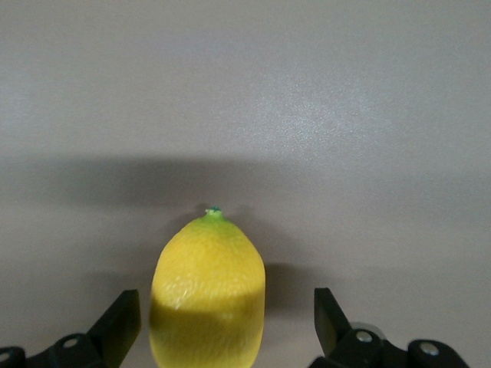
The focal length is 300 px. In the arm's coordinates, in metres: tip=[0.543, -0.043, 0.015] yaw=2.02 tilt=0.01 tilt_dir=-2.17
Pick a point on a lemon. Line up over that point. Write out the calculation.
Lemon: pixel (207, 310)
Spot straight below the gripper: (227, 293)
Error right in the picture ≈ -0.006 m
Error up in the picture ≈ 0.010 m (measured in the arm's xy plane; from this camera angle, the point appears below the landing spot)
Picture right, in the arm's axes = (cos(yaw), sin(yaw)) = (cos(2.02), sin(2.02)) = (-0.434, 0.901)
Picture up, in the arm's axes = (-sin(yaw), cos(yaw)) = (-0.901, -0.434)
Move = error right × picture right + error up × picture up = -0.006 × (-0.434, 0.901) + 0.010 × (-0.901, -0.434) = (-0.006, -0.010) m
Goal = tip + move = (0.543, -0.043) + (-0.006, -0.010) = (0.537, -0.053) m
Length of the move = √((-0.006)² + (-0.010)²) = 0.012 m
Lined up before moving (within 0.02 m)? 0.012 < 0.02, so yes
